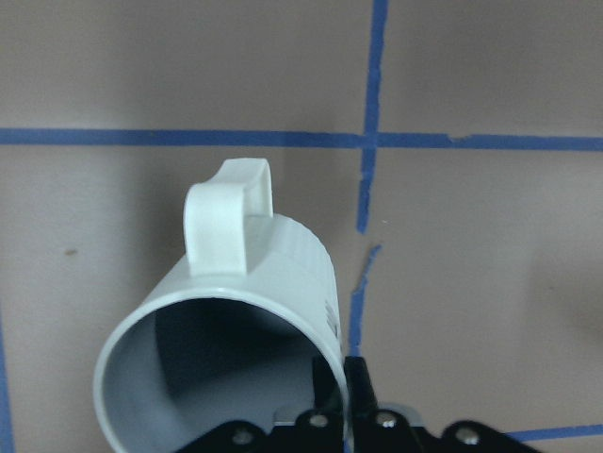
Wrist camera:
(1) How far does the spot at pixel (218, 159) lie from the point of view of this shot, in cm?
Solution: 27cm
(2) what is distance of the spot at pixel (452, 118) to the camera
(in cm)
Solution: 28cm
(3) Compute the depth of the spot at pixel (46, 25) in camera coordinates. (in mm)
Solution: 240mm
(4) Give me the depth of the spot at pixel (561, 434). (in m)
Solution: 0.36m
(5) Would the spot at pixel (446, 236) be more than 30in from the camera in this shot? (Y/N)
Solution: N
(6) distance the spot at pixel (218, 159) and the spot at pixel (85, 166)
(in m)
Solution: 0.08m
